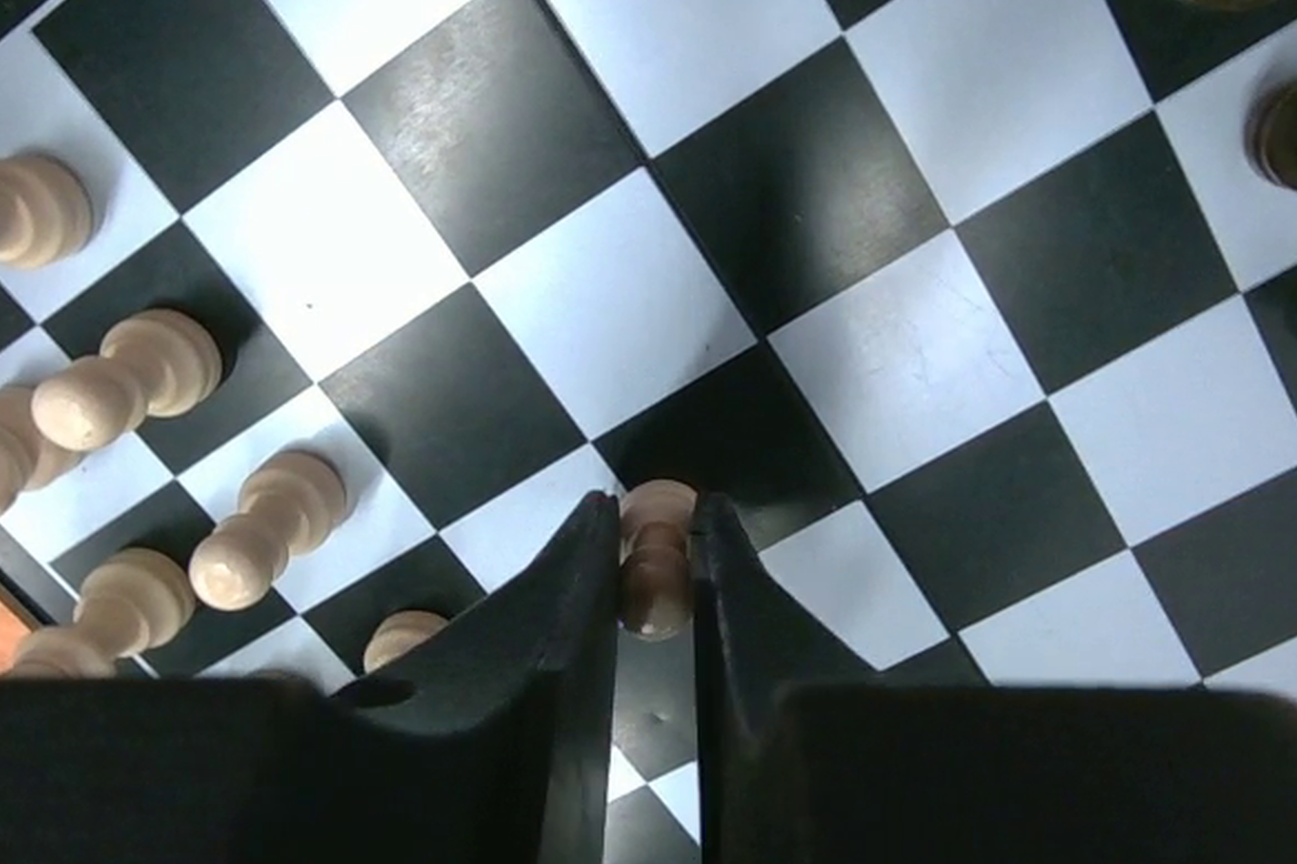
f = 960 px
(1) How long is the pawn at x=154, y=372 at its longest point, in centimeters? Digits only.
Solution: 2.7
